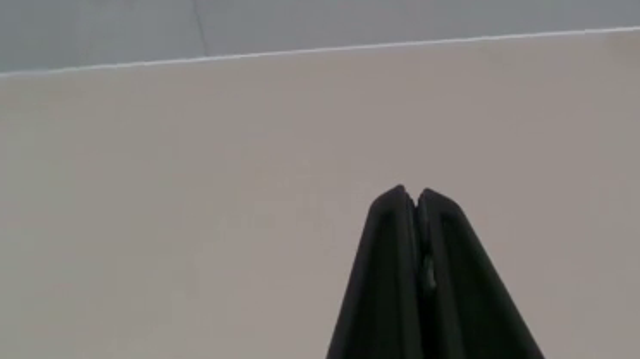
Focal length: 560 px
Which one's nearer, pixel (529, 162) or pixel (293, 95)? pixel (529, 162)
What's the distance from my viewpoint to pixel (198, 219)? about 49.5 cm
How far does pixel (272, 249) lie from the point of view of this shot? about 45.3 cm
i need the depth for pixel (240, 241) about 46.6 cm
Depth to pixel (98, 273), please. about 45.8 cm
Guess how far pixel (215, 67) is from the lens. about 73.7 cm
